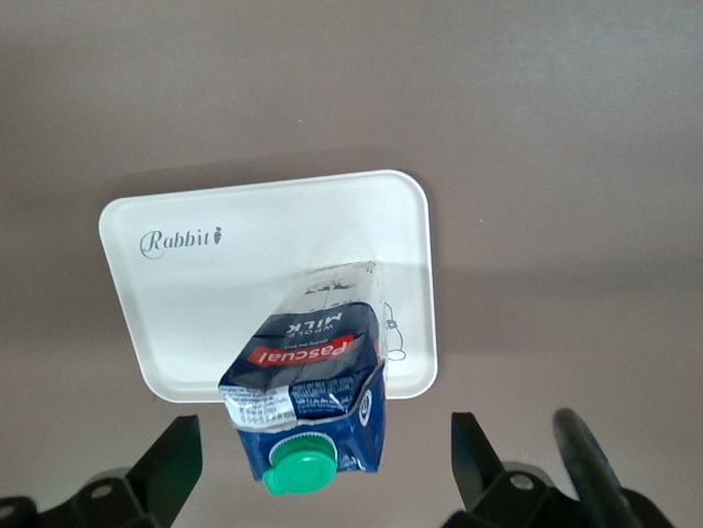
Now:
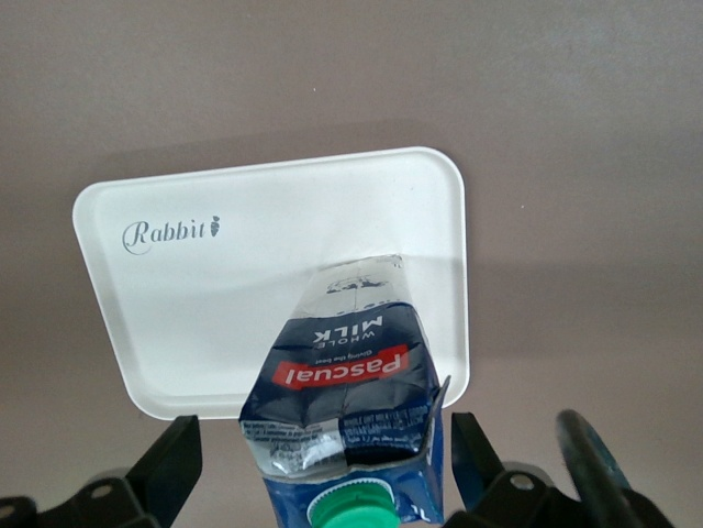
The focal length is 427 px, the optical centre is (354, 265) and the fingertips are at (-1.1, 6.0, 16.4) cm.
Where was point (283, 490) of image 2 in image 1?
[251, 438]
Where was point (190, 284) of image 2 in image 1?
[197, 285]
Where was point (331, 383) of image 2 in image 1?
[292, 363]
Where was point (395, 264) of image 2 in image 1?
[368, 269]
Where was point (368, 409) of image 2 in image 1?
[311, 379]
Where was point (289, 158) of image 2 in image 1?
[280, 179]
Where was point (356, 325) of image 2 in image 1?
[321, 319]
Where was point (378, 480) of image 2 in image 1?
[322, 434]
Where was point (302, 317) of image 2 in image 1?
[281, 313]
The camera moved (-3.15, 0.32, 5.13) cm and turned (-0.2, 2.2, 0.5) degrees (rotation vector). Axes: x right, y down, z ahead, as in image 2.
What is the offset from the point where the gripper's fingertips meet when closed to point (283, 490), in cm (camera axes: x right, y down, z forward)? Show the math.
Same point in image 1: (251, 438)
Lens distortion: small
With the camera's turn undone = (251, 438) rotated by (0.2, -2.2, -0.5) degrees = (235, 439)
Shift in y = 439 - 490 = -51 px
Pixels from centre = 439 - 265 = 174 px
Depth = (focal length * move down - pixels from centre * move ahead) / shift = (427 * 0.32 - 174 * 5.13) / (-51) = (136.64 - 892.62) / (-51) = -755.98 / (-51) = 14.8 cm
Right of the camera = (x - centre x) * depth / focal length = (283 - 354) * 14.8 / 427 = -2.5 cm
Down from the camera = (y - centre y) * depth / focal length = (490 - 265) * 14.8 / 427 = 7.8 cm
From the fingertips = (right, down, depth) - fingertips = (-2.5, 7.8, 14.8) - (-1.1, 6.0, 16.4) = (-1.4, 1.8, -1.6) cm
Between the fingers? maybe
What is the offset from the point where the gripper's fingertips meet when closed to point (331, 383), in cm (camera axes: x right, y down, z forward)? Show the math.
Same point in image 1: (292, 363)
Lens distortion: small
With the camera's turn undone = (292, 363) rotated by (0.2, -2.2, -0.5) degrees = (276, 363)
Shift in x = 276 - 331 = -55 px
Pixels from centre = 276 - 354 = -78 px
Depth = (focal length * move right - pixels from centre * move ahead) / shift = (427 * (-3.15) - (-78) * 5.13) / (-55) = (-1345.05 - (-400.14)) / (-55) = -944.91 / (-55) = 17.2 cm
Right of the camera = (x - centre x) * depth / focal length = (331 - 354) * 17.2 / 427 = -0.9 cm
Down from the camera = (y - centre y) * depth / focal length = (383 - 265) * 17.2 / 427 = 4.8 cm
From the fingertips = (right, down, depth) - fingertips = (-0.9, 4.8, 17.2) - (-1.1, 6.0, 16.4) = (0.2, -1.2, 0.8) cm
Between the fingers? maybe
